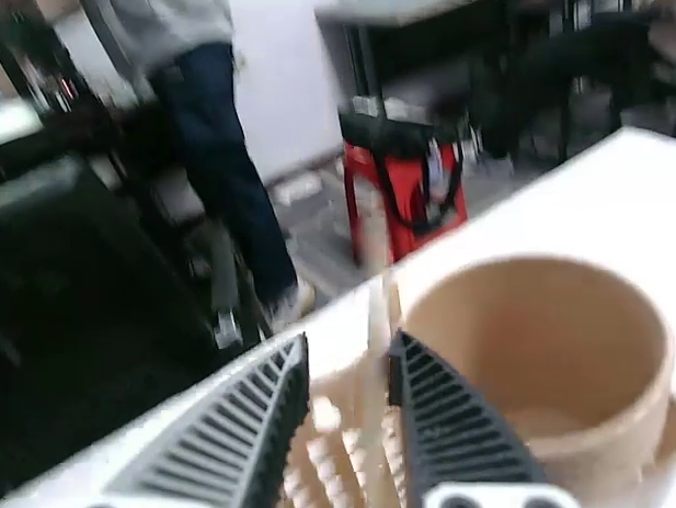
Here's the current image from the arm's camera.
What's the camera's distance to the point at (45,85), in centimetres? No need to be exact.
99 cm
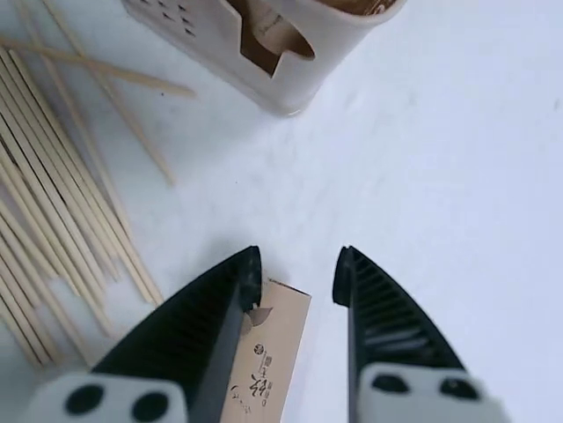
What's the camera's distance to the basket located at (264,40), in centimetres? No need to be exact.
19 cm
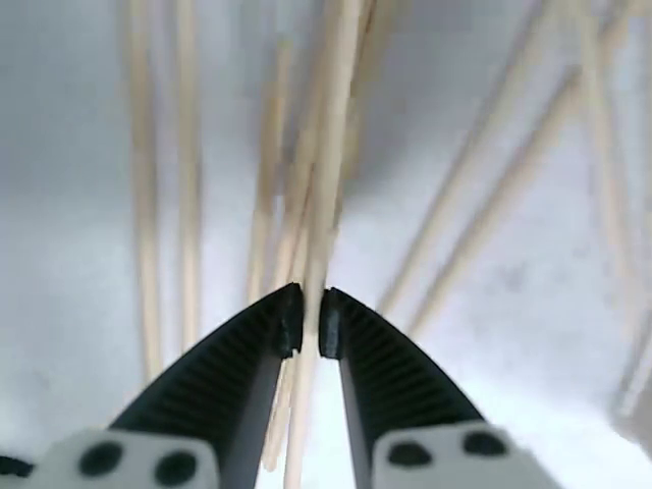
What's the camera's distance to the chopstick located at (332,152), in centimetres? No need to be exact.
13 cm
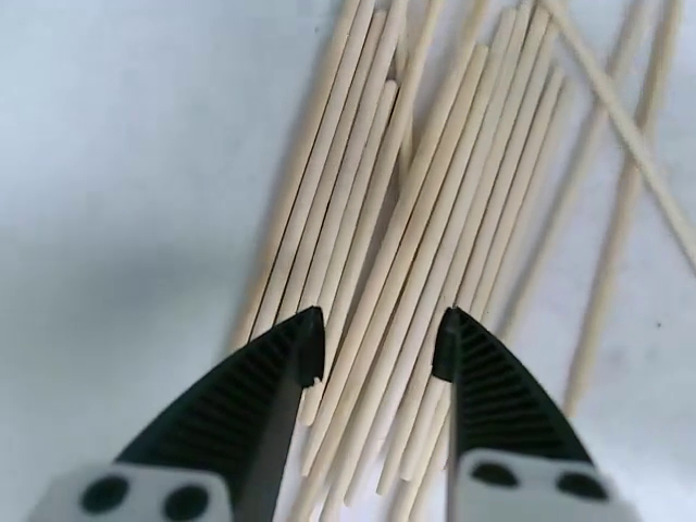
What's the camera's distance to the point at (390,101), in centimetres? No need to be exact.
18 cm
